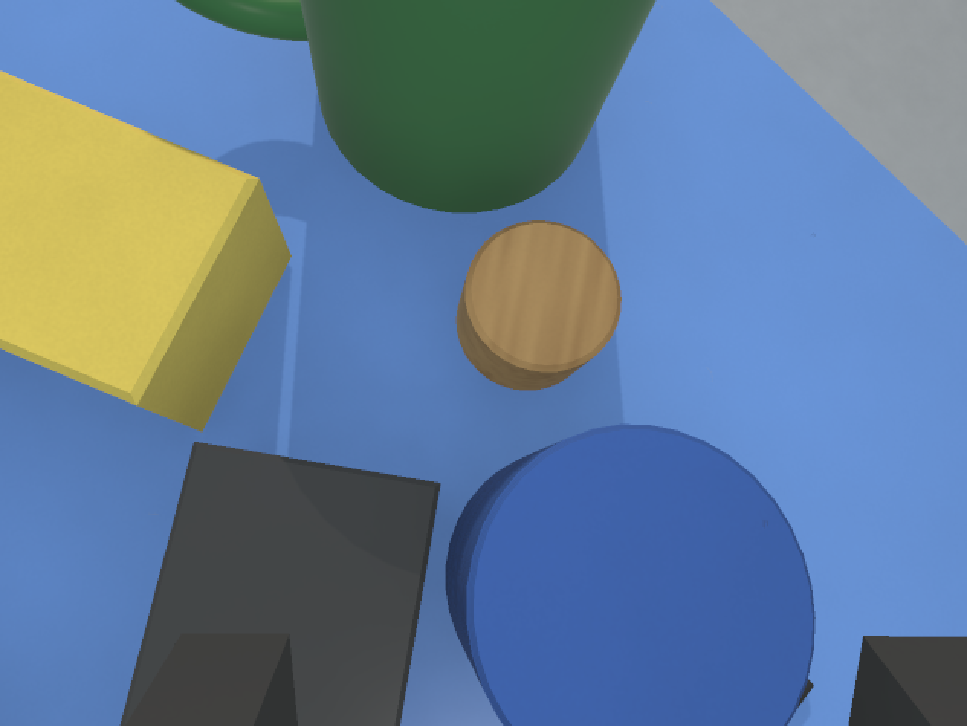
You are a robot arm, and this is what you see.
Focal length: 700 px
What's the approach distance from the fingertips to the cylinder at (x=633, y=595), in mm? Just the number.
24
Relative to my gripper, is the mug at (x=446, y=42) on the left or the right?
left
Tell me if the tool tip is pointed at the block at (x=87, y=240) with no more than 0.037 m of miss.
No
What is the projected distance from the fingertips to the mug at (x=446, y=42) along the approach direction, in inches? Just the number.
2.0
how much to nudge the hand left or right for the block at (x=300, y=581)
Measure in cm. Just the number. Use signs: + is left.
4.2
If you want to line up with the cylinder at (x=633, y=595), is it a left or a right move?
right
